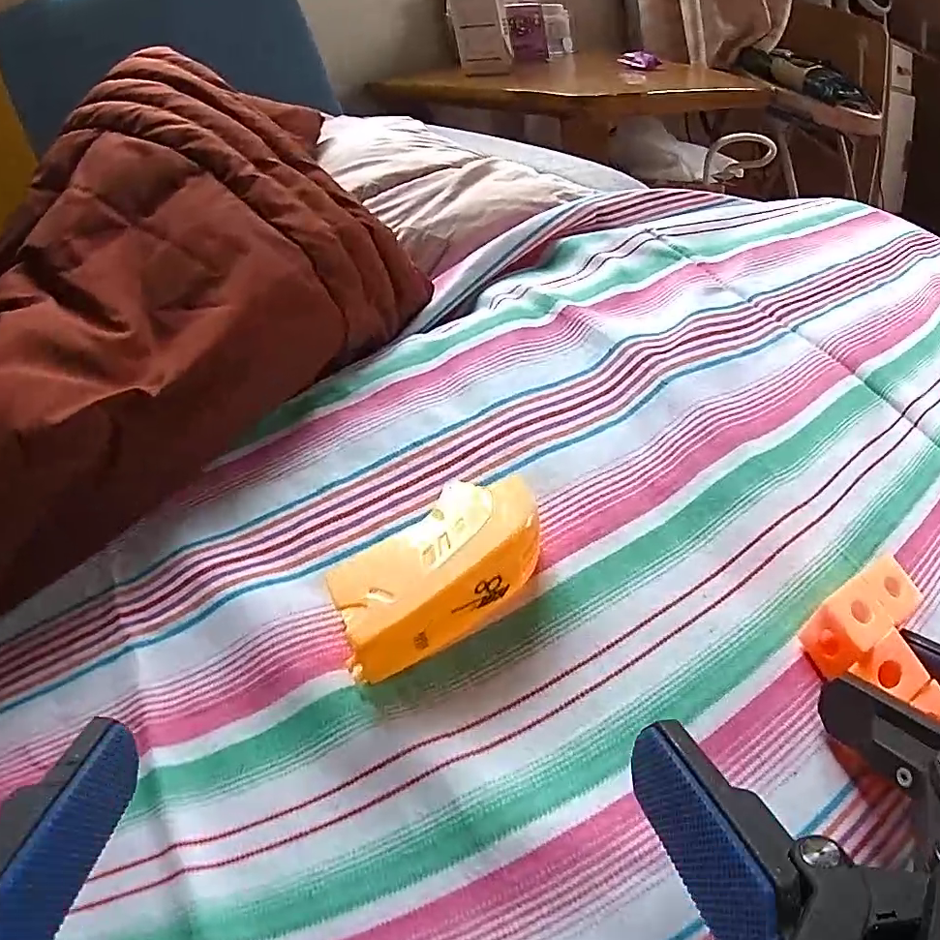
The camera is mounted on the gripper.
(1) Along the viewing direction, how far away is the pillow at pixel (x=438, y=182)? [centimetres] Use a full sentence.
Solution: Along the camera's viewing axis, the pillow at pixel (x=438, y=182) is 35.0 centimetres out.
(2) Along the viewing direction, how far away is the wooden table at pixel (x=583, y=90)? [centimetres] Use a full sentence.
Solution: Along the camera's viewing axis, the wooden table at pixel (x=583, y=90) is 55.0 centimetres out.
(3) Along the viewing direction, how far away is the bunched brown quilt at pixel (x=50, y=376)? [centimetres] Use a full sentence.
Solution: Along the camera's viewing axis, the bunched brown quilt at pixel (x=50, y=376) is 20.3 centimetres out.
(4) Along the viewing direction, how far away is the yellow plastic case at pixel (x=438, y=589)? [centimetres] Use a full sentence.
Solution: Along the camera's viewing axis, the yellow plastic case at pixel (x=438, y=589) is 15.5 centimetres out.
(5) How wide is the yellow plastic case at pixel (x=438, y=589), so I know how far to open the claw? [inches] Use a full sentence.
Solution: The yellow plastic case at pixel (x=438, y=589) measures 1.4 inches across.
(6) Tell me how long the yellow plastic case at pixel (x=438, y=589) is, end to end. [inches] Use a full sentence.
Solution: The true length of the yellow plastic case at pixel (x=438, y=589), not its pixel size, is 2.4 inches.
